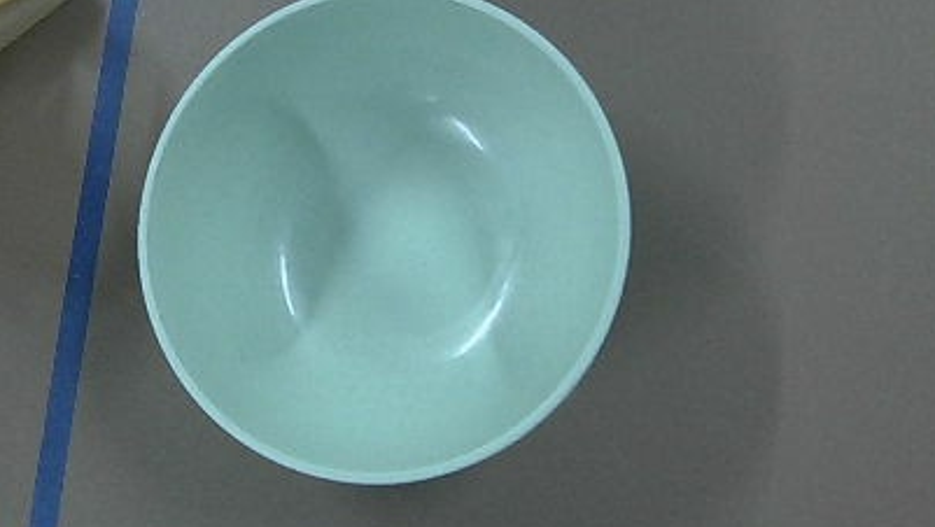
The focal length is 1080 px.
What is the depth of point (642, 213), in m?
0.330
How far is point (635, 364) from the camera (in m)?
0.323
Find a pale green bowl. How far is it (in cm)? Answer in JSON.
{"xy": [383, 232], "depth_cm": 34.2}
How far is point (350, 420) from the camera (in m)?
0.306
